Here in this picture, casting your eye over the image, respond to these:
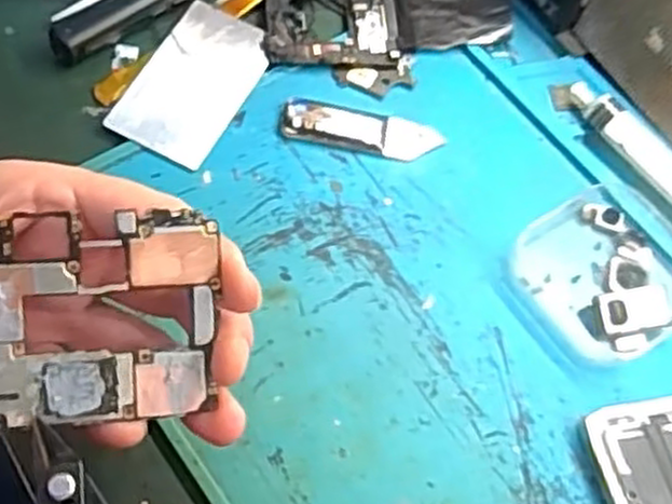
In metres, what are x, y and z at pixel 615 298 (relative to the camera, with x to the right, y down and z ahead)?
(0.104, 0.019, 0.332)

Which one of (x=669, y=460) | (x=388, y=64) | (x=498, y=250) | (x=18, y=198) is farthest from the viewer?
(x=388, y=64)

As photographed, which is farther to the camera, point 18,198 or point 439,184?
point 439,184

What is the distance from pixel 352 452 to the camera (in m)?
0.29

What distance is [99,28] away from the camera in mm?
357

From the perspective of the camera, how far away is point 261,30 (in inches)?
14.83

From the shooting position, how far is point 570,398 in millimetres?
319

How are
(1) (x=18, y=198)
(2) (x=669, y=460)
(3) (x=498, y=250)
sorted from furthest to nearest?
(3) (x=498, y=250) > (2) (x=669, y=460) > (1) (x=18, y=198)

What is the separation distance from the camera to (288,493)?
0.929ft

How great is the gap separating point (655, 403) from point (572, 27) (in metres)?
0.17

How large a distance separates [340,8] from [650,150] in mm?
149

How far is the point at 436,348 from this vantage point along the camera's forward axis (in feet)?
1.05

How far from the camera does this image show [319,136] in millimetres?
357

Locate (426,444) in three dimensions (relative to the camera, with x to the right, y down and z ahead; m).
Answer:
(0.032, 0.070, 0.302)

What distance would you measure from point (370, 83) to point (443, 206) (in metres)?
0.07

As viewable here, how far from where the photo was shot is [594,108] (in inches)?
14.68

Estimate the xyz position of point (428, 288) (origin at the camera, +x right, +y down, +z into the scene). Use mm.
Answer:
(35, 15, 332)

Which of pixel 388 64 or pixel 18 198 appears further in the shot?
pixel 388 64

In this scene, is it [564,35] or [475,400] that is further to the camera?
[564,35]

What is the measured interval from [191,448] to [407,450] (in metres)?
0.08

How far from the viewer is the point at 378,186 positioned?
0.35m

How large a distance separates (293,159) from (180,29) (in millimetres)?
83
